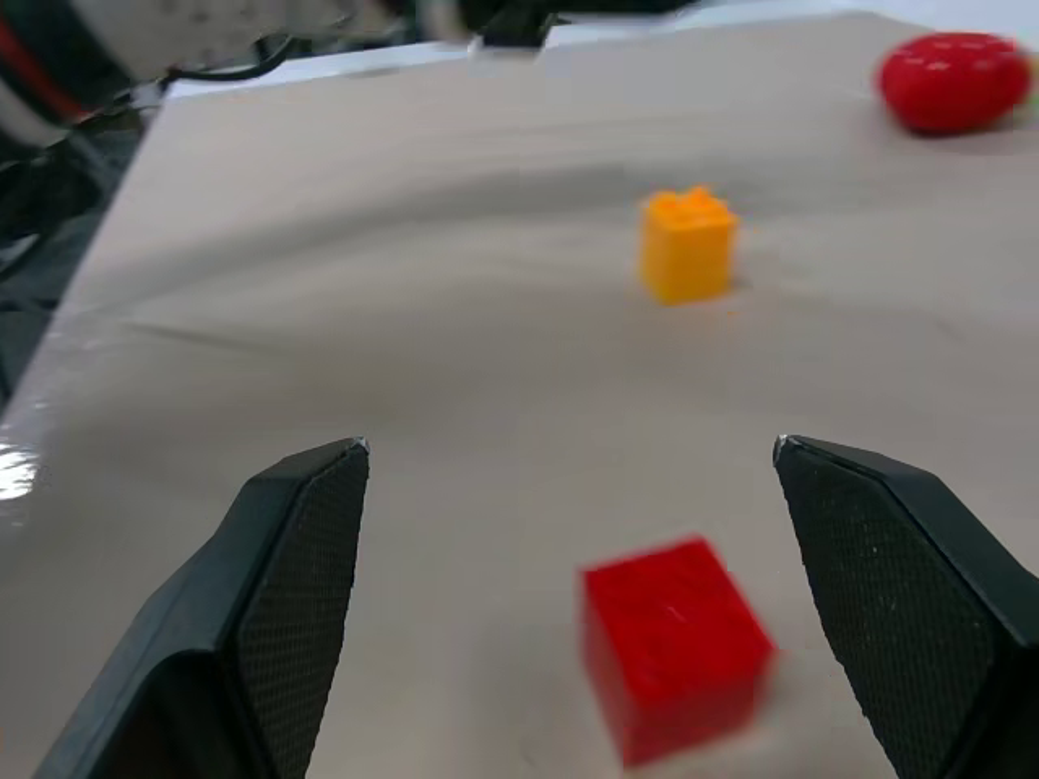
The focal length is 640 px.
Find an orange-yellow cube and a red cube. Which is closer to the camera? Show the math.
Orange-yellow cube: at (687, 228), depth ≈ 26.9 cm
Red cube: at (679, 649), depth ≈ 13.3 cm
Comparison: 13.3 < 26.9
Closer: red cube
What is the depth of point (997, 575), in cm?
6.2
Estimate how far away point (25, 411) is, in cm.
26.3
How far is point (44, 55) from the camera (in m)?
0.25
